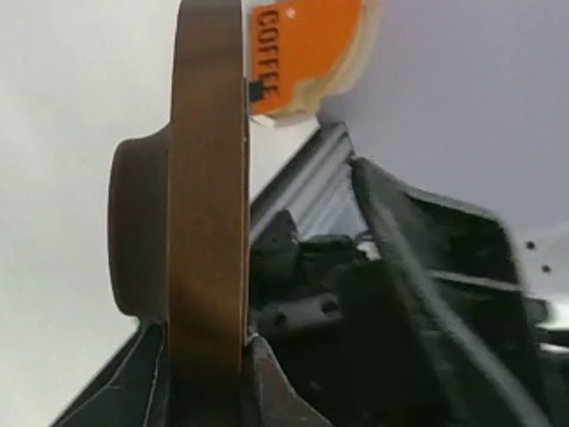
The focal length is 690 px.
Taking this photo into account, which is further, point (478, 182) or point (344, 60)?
point (478, 182)

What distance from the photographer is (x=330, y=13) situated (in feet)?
2.468

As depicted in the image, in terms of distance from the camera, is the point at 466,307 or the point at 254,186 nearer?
the point at 466,307

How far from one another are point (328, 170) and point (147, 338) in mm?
809

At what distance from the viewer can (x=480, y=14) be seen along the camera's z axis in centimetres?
82.5

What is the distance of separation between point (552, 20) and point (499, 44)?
5.9 cm

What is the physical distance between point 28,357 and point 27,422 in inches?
1.89

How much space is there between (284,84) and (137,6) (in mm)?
194

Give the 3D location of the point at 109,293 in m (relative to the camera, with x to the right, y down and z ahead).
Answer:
(-0.149, 0.067, 0.567)

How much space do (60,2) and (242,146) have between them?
0.504 m

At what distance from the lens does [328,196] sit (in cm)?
92.8

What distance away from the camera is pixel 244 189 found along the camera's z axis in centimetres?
10.9

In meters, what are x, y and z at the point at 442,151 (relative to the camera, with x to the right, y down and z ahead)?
(0.203, -0.080, 0.934)

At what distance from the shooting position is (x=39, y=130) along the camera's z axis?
520 millimetres

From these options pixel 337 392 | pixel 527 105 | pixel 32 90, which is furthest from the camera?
pixel 527 105

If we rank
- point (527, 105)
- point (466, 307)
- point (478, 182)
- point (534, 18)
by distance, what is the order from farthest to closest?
1. point (478, 182)
2. point (527, 105)
3. point (534, 18)
4. point (466, 307)

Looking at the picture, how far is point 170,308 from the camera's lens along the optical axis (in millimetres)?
109

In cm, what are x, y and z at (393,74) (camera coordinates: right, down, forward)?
(13.5, -17.5, 90.6)

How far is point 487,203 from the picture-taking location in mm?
945

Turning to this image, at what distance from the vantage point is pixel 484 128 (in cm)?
89.3

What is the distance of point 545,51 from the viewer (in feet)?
2.683

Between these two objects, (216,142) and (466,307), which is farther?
(466,307)

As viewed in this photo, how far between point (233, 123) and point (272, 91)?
670 millimetres
